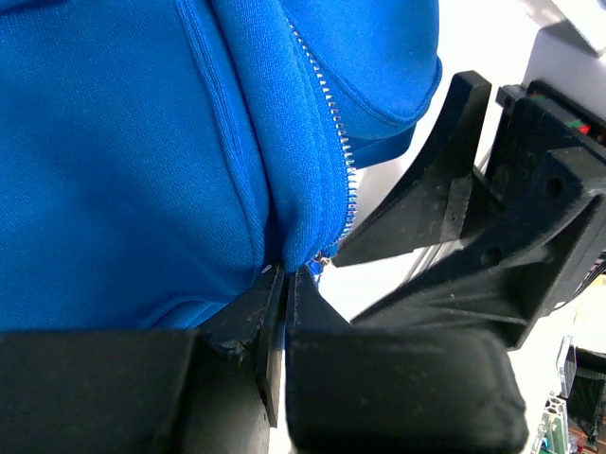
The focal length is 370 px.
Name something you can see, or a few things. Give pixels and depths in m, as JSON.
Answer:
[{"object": "zipper teeth", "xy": [342, 142], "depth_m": 0.128}, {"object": "blue fabric", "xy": [143, 142], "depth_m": 0.110}]

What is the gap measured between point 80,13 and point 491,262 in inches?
6.21

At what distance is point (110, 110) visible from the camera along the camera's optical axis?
4.16 inches

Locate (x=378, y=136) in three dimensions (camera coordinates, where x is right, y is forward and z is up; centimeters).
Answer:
(3.6, 17.6, 4.4)

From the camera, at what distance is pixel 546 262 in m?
0.144

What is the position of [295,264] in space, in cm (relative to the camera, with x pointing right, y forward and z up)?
(-0.2, 13.0, -1.2)

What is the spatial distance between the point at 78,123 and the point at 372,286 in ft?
0.662

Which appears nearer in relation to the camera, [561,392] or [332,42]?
[332,42]

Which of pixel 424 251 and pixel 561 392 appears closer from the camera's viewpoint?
pixel 424 251

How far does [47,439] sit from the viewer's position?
0.094 ft

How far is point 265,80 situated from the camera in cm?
10.8

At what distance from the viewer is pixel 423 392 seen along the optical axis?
0.031 meters

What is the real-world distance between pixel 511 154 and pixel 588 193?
5.6 cm

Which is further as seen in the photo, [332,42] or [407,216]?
[407,216]

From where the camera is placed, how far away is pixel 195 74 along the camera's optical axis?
10.6cm

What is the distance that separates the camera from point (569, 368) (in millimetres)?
745

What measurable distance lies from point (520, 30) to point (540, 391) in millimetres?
570

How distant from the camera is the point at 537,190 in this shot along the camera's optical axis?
0.130 m
